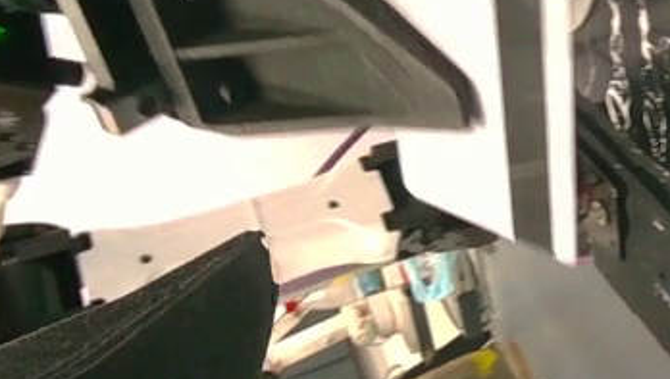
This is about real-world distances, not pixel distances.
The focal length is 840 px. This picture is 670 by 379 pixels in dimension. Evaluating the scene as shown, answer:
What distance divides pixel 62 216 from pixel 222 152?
0.17 metres

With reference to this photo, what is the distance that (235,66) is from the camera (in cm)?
22.8

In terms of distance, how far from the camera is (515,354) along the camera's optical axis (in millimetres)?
1057

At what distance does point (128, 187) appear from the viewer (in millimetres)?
914

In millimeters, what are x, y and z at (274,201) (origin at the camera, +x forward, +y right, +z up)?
(576, -37, -7)

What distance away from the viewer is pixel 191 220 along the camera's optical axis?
566mm

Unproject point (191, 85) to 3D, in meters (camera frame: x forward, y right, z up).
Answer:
(0.225, -0.035, 0.027)

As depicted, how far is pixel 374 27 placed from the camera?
0.19 m

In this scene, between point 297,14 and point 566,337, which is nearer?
point 297,14

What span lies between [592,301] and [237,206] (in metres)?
0.31

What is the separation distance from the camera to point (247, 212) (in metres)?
0.57

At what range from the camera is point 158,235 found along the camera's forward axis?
1.826 feet

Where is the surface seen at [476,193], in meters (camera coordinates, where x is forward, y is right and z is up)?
(0.199, 0.034, -0.001)

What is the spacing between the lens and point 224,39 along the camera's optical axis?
219mm

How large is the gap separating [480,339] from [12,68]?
1.01 m

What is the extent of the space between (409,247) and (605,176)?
0.470 ft

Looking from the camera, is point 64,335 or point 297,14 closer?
point 64,335

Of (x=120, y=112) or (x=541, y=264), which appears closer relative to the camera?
(x=120, y=112)

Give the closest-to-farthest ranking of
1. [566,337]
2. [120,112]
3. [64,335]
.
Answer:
[64,335]
[120,112]
[566,337]

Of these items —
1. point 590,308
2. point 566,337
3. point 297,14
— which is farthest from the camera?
point 566,337

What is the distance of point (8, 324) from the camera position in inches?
20.98

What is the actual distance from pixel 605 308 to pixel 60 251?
0.39 m

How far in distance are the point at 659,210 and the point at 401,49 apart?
0.35 m
